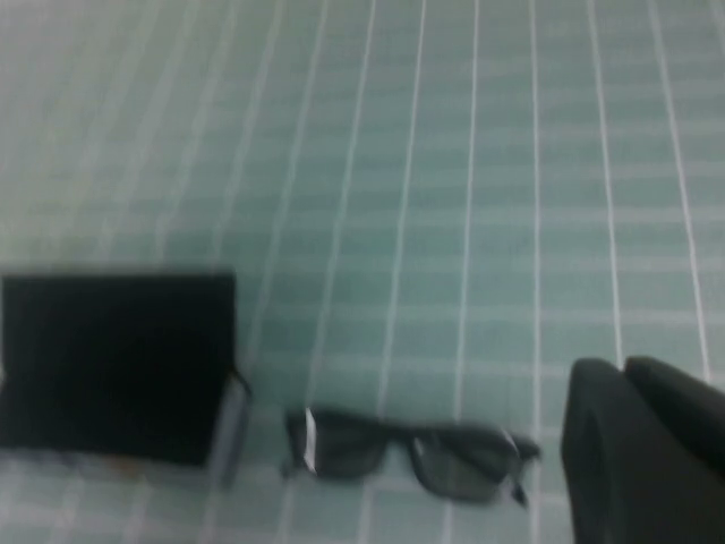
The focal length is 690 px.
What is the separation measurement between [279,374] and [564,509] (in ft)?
0.660

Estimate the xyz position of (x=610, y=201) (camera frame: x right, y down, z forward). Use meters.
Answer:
(0.178, -0.061, 0.494)

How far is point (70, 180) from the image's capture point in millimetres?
624

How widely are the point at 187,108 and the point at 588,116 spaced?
1.168 feet

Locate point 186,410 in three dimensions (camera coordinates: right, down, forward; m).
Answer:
(-0.108, 0.077, 0.427)

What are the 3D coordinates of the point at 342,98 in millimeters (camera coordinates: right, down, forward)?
(-16, -167, 609)

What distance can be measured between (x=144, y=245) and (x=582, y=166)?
350mm

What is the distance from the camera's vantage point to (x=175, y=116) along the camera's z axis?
642 millimetres

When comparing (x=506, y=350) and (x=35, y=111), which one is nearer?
(x=506, y=350)

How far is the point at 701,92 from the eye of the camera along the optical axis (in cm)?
52.7

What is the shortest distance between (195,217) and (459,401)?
272 millimetres

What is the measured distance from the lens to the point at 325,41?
0.654 metres

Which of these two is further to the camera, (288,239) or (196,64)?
(196,64)

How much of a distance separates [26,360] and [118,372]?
72 millimetres

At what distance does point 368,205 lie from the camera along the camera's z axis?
538 millimetres

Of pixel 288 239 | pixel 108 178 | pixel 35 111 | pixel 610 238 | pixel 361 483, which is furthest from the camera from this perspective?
pixel 35 111

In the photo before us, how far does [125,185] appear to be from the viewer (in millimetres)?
607

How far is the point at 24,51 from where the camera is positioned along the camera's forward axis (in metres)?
0.753

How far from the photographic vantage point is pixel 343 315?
489mm

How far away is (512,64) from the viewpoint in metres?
0.586

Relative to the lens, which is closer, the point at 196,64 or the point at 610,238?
the point at 610,238

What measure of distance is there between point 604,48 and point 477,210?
0.624 ft

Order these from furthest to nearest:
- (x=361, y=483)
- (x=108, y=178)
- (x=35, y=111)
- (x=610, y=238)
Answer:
1. (x=35, y=111)
2. (x=108, y=178)
3. (x=610, y=238)
4. (x=361, y=483)
